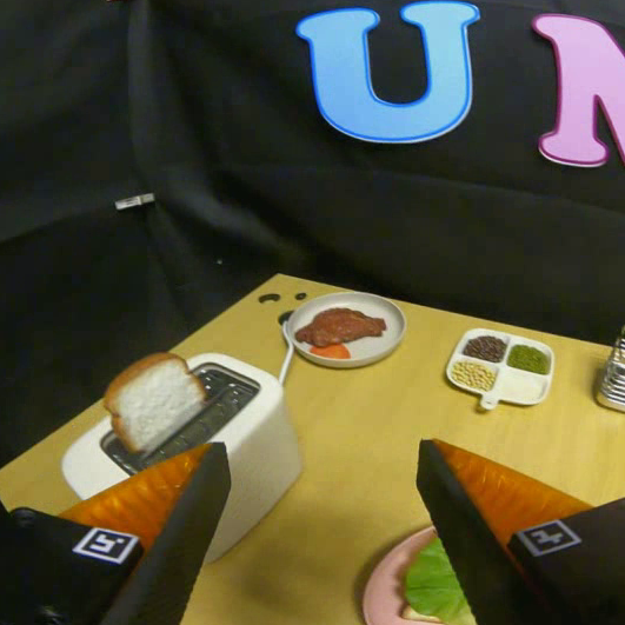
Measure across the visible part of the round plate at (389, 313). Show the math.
Physical size ≈ 21.1 cm
Edge pixels: (285, 337), (405, 323)
Size in pixels = √((405 − 285)² + (337 − 323)²) = 121 px
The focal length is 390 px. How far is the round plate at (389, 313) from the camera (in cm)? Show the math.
Distance from the camera = focal length × physical size / size in pixels = 390 × 21.1 / 121 = 68.0 cm
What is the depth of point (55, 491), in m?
0.354
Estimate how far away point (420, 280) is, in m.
0.756
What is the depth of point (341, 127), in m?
0.651
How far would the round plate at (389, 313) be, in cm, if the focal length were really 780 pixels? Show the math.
Distance from the camera = focal length × physical size / size in pixels = 780 × 21.1 / 121 = 136.0 cm
